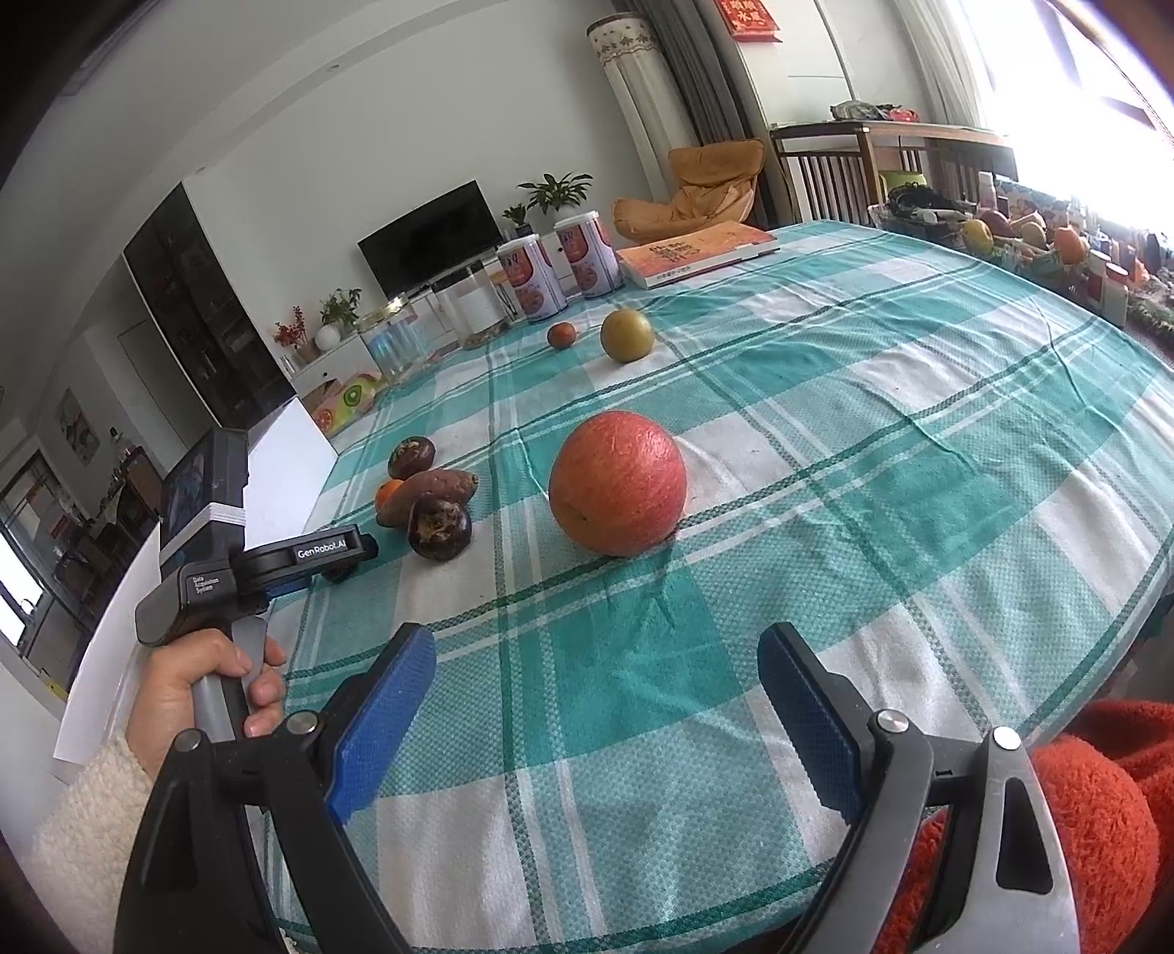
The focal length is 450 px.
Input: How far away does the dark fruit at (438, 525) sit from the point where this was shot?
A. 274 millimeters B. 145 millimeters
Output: A. 274 millimeters
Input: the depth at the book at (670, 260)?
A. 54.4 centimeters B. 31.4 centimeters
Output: A. 54.4 centimeters
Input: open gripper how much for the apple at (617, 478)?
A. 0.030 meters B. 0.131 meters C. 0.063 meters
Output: C. 0.063 meters
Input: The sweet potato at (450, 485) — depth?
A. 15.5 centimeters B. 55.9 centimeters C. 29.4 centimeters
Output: C. 29.4 centimeters
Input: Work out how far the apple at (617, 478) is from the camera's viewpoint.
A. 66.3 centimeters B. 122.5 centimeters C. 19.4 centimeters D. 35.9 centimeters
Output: C. 19.4 centimeters
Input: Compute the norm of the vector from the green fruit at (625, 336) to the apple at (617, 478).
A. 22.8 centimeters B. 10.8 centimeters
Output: A. 22.8 centimeters
